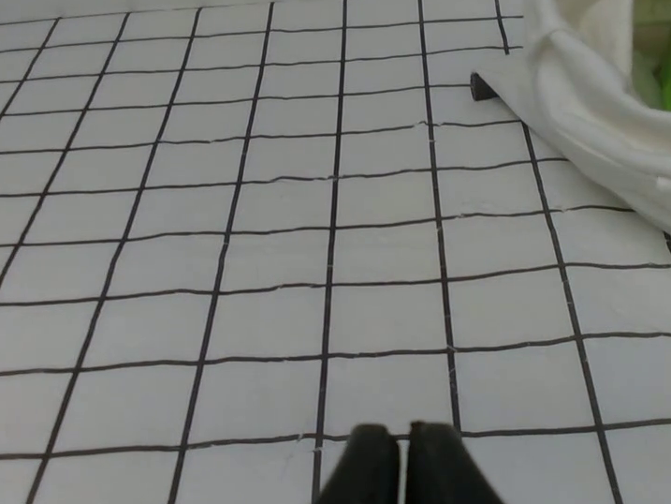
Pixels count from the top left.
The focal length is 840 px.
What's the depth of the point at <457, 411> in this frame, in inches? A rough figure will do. 11 inches
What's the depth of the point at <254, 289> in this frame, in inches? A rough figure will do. 14 inches
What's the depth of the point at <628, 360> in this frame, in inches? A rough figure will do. 12 inches
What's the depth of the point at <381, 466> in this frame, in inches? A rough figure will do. 4 inches
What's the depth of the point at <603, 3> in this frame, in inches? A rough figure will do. 13 inches
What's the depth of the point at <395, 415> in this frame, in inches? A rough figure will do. 11 inches
